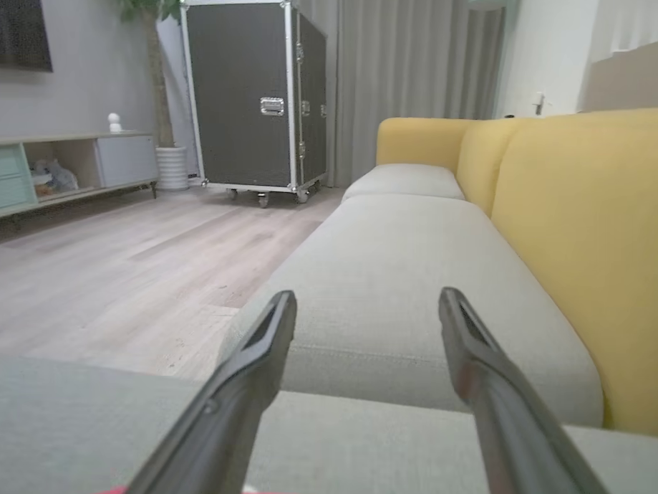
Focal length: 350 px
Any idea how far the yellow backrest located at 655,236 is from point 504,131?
1.10 m
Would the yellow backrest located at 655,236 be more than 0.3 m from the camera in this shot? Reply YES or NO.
YES
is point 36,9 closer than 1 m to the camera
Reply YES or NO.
NO
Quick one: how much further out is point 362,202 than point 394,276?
0.63 m
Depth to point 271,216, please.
2.42 m
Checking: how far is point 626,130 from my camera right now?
0.56 m
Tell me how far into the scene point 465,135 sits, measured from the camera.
2.31 m
